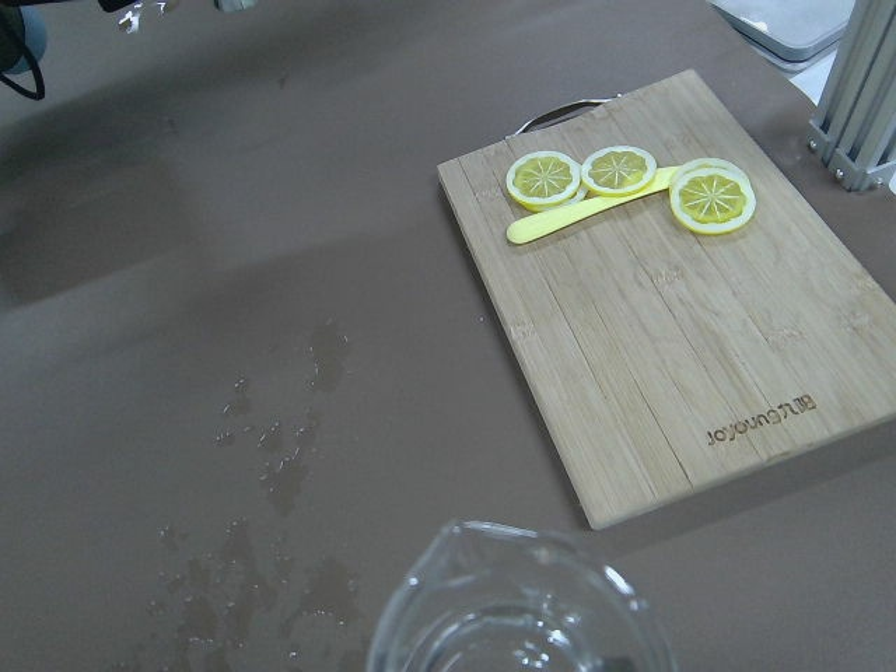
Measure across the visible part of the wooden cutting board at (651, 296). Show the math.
Real span ≈ 23.7 cm
Opposite edges: (514, 349), (828, 228)
Span in pixels = √((828 - 514)² + (349 - 228)²) = 337 px
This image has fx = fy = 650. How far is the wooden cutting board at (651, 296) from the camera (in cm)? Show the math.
Distance from the camera = focal length · real span / span in pixels = 650 · 23.7 / 337 = 45.7 cm
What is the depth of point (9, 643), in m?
0.434
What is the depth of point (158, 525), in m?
0.457
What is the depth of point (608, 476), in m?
0.399
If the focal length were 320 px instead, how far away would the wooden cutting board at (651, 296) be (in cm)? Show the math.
Distance from the camera = focal length · real span / span in pixels = 320 · 23.7 / 337 = 22.5 cm
